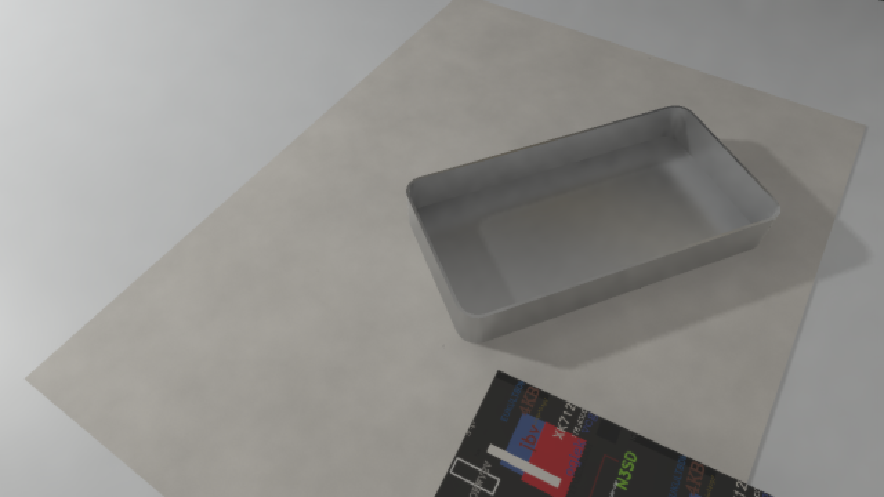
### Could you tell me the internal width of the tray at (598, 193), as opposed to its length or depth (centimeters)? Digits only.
13

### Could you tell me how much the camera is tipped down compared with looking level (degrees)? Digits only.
53

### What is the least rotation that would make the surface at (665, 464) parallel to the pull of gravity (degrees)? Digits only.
90

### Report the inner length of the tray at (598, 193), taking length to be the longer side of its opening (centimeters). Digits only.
25

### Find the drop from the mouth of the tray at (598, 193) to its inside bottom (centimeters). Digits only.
3

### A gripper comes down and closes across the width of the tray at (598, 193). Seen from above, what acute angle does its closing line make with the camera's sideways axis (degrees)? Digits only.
72

